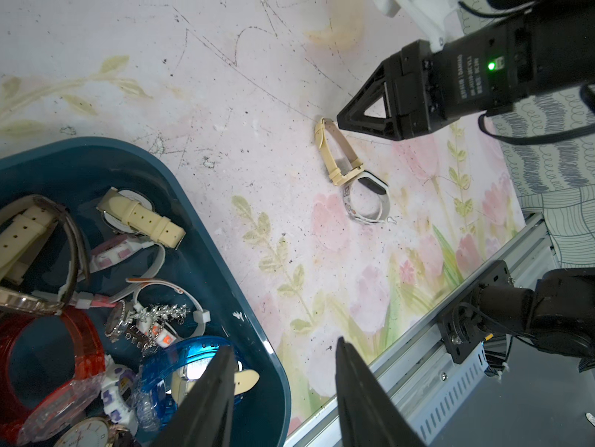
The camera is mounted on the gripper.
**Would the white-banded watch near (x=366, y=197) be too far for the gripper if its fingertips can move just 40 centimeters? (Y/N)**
N.

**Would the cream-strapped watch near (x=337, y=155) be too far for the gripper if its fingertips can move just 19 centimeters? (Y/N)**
Y.

